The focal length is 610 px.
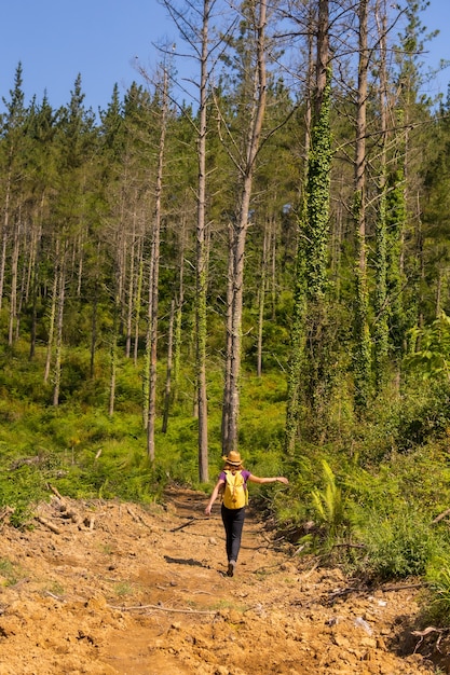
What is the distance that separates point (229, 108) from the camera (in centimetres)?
2528

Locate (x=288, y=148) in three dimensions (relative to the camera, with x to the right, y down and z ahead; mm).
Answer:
(3536, -10519, 34125)

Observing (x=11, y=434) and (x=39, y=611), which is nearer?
(x=39, y=611)

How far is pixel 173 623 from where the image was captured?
5402 millimetres

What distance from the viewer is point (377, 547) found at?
6516 mm

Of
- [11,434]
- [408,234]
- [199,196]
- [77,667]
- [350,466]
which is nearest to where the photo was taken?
[77,667]

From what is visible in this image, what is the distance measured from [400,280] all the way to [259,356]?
1056 centimetres

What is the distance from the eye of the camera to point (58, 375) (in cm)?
3344

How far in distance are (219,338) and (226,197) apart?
1113cm

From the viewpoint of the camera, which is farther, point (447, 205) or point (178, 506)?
point (447, 205)

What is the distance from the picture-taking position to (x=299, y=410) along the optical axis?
15.0 metres

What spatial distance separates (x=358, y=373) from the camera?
1582 centimetres

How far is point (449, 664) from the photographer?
4.48 metres

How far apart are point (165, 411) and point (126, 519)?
20.0 m

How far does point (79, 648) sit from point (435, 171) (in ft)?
120

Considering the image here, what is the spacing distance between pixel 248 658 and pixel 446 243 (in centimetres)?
3446

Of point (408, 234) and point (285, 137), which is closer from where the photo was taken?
point (285, 137)

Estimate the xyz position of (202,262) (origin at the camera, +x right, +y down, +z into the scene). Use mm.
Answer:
(-687, -2274, 18625)

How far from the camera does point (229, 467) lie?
315 inches

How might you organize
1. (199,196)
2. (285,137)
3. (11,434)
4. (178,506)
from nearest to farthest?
(178,506) → (199,196) → (11,434) → (285,137)

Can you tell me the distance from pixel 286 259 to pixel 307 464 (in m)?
45.9

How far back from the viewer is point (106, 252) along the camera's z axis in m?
52.0

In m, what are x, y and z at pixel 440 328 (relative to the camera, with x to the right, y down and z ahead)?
(4.02, -0.17, 11.44)
